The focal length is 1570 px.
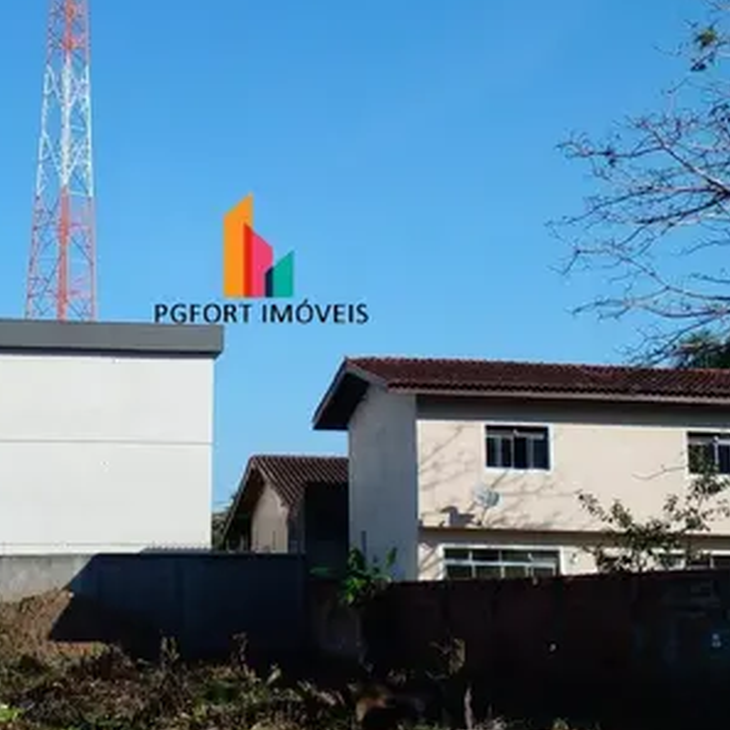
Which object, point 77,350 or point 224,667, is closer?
point 224,667

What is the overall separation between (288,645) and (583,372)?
327 inches

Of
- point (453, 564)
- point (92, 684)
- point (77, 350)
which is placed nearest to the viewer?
point (92, 684)

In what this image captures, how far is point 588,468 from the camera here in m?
31.7

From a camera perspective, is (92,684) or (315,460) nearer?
(92,684)

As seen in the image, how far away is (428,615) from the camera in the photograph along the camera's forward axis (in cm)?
2399

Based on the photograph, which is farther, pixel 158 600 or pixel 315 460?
pixel 315 460

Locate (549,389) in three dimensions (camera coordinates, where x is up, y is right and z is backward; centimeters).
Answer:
(-46, 358, -3114)

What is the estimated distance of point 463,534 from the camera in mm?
30892

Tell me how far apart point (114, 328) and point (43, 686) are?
21.2 meters

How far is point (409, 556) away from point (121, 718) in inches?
586

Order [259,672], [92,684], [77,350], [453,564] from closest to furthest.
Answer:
[92,684]
[259,672]
[453,564]
[77,350]

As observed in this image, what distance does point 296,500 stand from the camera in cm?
4115

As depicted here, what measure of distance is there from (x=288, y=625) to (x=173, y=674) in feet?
42.4

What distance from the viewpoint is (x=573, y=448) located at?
31.7 m

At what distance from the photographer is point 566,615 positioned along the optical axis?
61.8ft

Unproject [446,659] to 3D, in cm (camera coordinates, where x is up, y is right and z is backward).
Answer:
(-377, 102, -2064)

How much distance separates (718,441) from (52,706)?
1793 centimetres

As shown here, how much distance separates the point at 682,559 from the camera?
994 inches

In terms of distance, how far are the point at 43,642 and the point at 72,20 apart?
1528 cm

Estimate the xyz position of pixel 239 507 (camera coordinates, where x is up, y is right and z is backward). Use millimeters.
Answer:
(-4436, -3933, -49388)

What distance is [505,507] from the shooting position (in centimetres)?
3115

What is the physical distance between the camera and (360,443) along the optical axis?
36.2m
